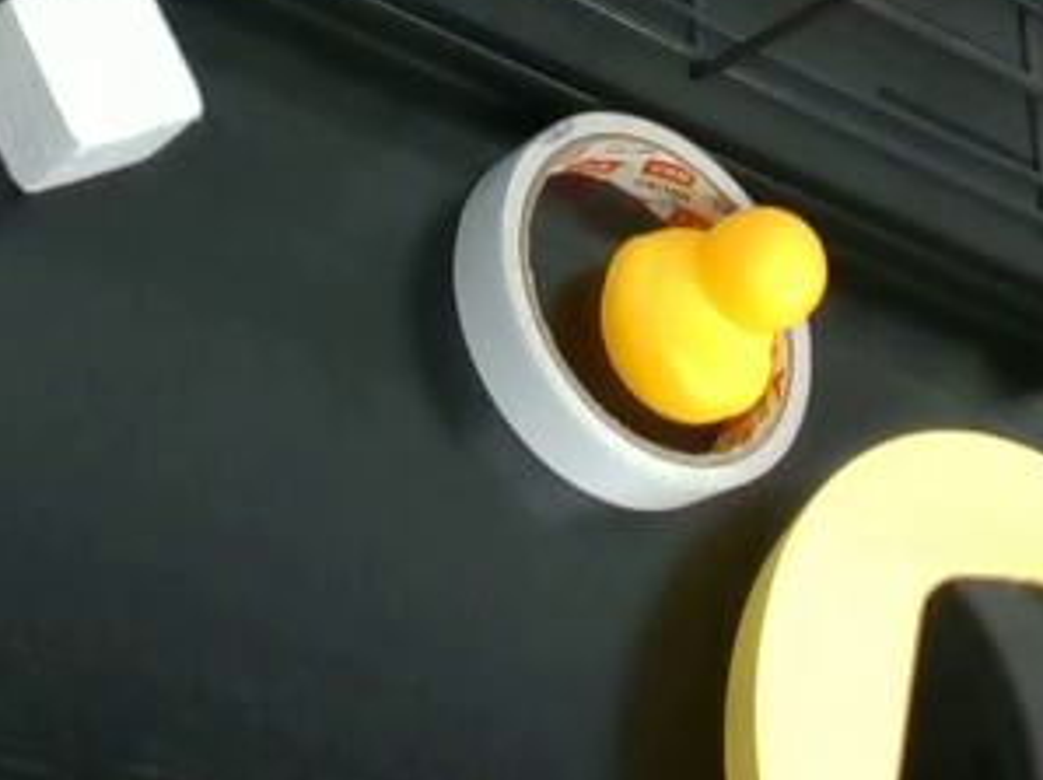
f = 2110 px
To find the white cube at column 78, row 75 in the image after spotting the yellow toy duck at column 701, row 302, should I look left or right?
Left.
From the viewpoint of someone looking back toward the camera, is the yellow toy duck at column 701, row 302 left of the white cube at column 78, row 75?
Yes.
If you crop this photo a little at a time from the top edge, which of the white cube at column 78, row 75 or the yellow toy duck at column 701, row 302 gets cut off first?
The white cube.
